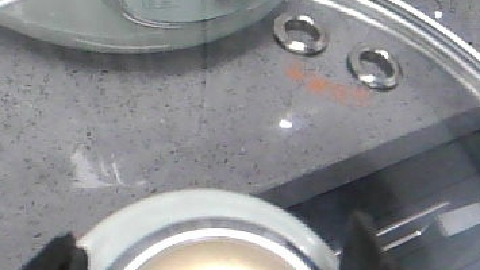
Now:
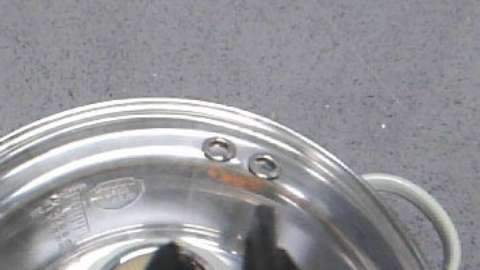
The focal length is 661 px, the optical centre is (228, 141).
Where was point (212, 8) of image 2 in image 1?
out of view
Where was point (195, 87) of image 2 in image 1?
out of view
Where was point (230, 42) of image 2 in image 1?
out of view
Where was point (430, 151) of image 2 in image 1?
out of view
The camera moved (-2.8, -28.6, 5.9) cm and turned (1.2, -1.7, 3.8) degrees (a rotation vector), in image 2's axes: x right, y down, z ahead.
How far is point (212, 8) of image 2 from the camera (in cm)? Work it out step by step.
In image 1: out of view, so can't triangulate
Depth ~ 56.1 cm
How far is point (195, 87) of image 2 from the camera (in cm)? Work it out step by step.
In image 1: out of view, so can't triangulate
Depth ~ 51.3 cm
